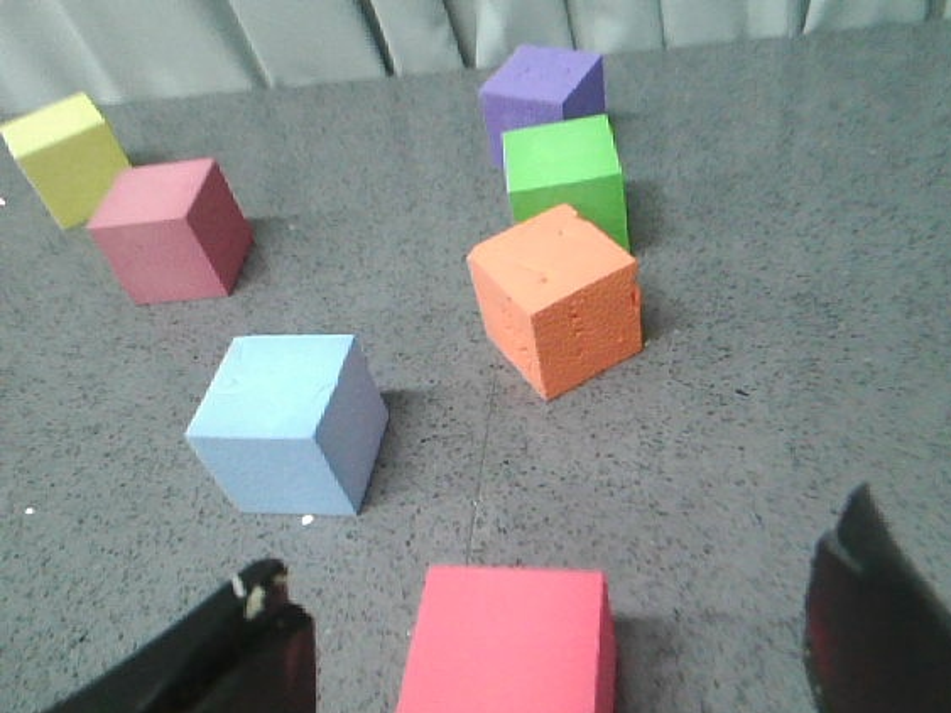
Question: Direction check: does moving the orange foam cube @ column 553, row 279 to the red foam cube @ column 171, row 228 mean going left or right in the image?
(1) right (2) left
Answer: (2)

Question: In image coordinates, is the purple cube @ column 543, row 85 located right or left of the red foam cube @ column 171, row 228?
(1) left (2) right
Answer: (2)

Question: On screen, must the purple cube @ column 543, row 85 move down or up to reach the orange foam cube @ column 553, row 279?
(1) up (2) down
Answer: (2)

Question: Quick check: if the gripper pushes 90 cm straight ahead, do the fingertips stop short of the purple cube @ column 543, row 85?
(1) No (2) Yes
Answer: (1)

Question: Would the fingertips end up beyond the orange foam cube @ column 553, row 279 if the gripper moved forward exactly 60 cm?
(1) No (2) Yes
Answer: (2)

